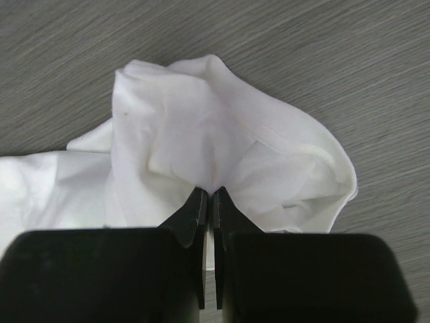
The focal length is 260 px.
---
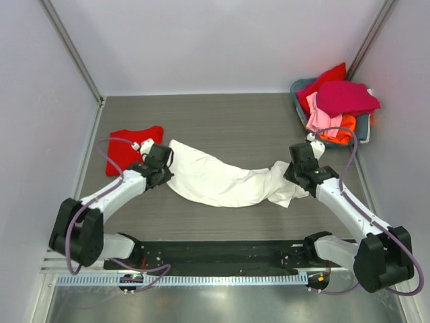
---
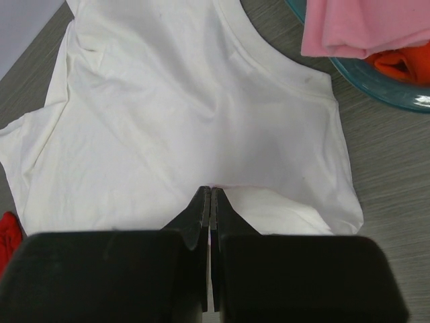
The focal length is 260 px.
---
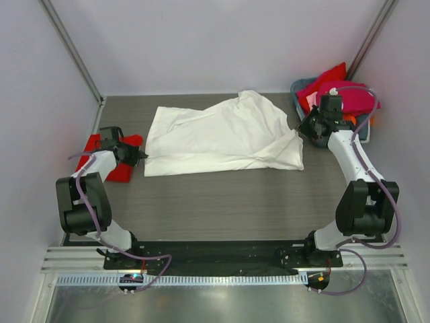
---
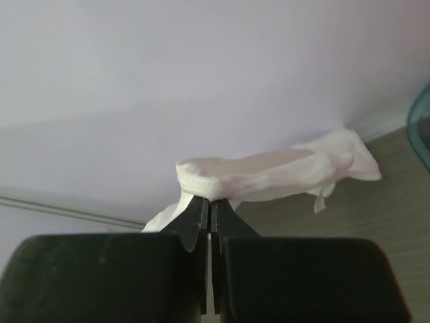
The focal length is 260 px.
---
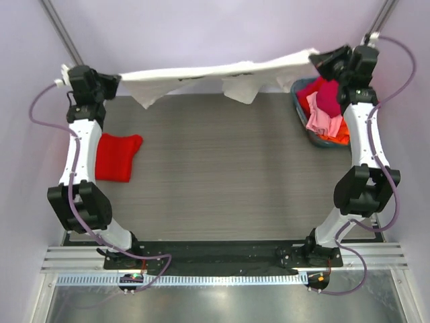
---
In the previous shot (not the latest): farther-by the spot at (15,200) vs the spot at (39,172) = 0.150 m
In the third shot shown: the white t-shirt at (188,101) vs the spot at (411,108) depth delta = 0.164 m
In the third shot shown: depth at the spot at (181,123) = 0.341 m
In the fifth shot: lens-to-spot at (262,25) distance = 0.319 m
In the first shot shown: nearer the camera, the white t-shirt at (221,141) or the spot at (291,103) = The white t-shirt at (221,141)
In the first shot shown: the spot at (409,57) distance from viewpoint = 0.173 m
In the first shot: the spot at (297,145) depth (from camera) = 0.187 m
